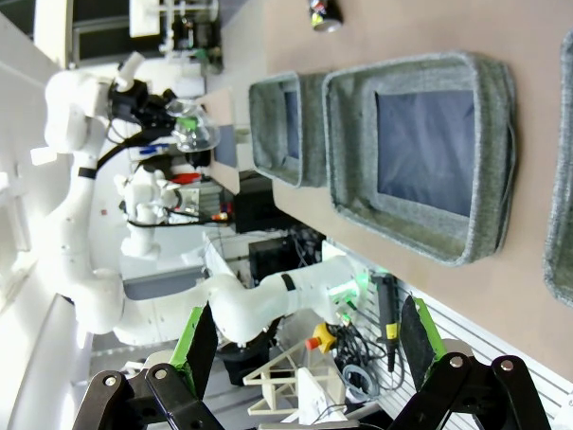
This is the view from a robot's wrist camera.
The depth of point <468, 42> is 34cm.
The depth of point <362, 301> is 89cm.
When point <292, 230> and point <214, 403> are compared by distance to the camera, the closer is point <292, 230>.
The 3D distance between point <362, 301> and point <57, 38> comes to 611cm.
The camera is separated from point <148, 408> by 9cm.
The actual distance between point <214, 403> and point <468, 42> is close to 398cm.
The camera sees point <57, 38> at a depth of 431cm.
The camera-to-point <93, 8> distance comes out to 471cm.
